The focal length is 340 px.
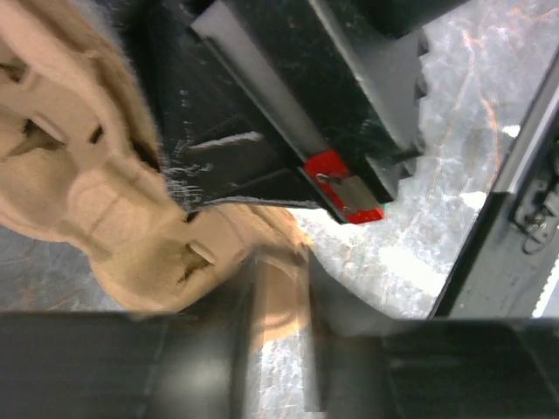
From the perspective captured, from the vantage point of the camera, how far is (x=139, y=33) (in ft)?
0.26

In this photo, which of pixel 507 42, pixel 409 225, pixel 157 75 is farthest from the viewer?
pixel 507 42

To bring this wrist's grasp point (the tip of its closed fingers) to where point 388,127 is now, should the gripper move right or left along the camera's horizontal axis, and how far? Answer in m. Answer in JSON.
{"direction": "right", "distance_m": 0.018}

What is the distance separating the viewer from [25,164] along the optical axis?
0.17 metres

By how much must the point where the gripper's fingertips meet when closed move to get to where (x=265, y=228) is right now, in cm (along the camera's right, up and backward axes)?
(-0.8, 1.0, -2.1)

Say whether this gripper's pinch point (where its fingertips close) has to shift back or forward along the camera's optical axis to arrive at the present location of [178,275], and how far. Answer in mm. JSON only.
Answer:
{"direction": "forward", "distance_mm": 52}

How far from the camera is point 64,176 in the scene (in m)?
0.18

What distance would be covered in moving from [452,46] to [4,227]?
38.7 centimetres

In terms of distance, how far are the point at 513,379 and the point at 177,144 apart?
0.10m

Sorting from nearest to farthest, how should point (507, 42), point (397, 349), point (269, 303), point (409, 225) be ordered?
point (397, 349)
point (269, 303)
point (409, 225)
point (507, 42)

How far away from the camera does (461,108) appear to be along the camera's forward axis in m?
0.33

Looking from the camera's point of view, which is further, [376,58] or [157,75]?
[157,75]

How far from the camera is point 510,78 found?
1.154 ft

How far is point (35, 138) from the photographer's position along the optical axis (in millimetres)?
179

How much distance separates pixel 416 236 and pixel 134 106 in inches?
10.57

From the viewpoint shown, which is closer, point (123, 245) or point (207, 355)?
point (207, 355)

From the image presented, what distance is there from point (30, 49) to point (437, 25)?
0.32m

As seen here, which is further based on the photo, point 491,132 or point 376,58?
point 491,132

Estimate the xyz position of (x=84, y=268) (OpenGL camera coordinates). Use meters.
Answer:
(-0.134, -0.038, -0.226)

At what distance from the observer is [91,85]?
129 mm

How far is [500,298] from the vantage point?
0.37 meters

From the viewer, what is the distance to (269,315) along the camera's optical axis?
6.74 inches

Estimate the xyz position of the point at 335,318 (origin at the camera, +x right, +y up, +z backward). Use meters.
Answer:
(0.011, -0.024, -0.077)

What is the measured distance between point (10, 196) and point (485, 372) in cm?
21.2

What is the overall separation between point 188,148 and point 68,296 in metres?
0.18

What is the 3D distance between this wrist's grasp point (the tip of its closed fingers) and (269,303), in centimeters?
3.6

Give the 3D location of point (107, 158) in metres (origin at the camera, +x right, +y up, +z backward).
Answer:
(-0.079, 0.023, -0.152)
